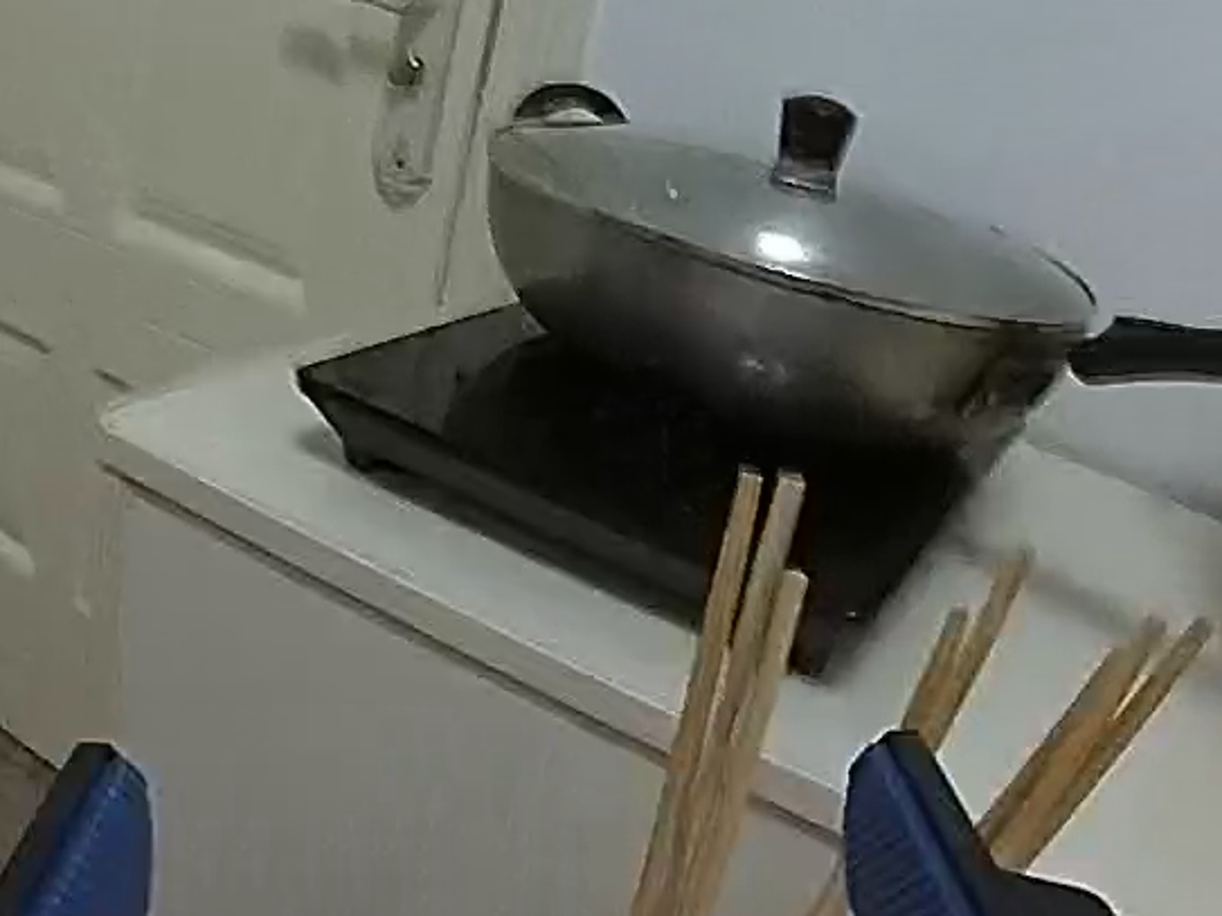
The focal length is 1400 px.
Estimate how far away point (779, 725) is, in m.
0.496
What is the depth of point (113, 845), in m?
0.109
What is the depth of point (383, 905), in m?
0.580
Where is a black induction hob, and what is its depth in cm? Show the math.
Location: (592, 467)
Endpoints: (301, 370), (907, 574)
Apparent span = √((907 - 301)² + (574 - 370)²) = 639 px
Real span ≈ 27.2 cm
Distance = focal length × real span / apparent span = 1400 × 27.2 / 639 = 59.6 cm
